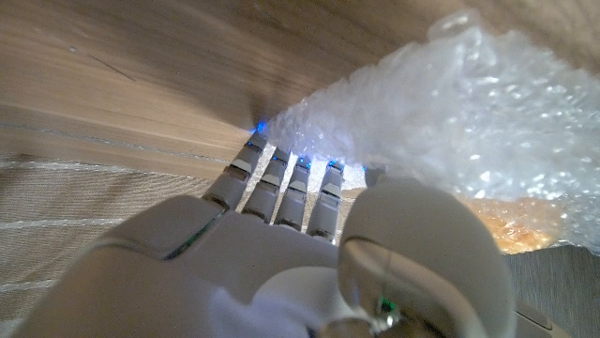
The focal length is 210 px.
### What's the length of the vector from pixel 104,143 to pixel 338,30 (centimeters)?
Roughly 33.3 centimeters

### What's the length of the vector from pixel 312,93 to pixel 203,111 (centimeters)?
Roughly 8.7 centimeters

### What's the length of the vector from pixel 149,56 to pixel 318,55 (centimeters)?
Roughly 7.9 centimeters

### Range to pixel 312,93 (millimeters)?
Roughly 111 millimeters

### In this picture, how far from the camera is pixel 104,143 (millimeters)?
Roughly 269 millimeters

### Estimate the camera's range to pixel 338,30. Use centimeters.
Roughly 7.4 centimeters

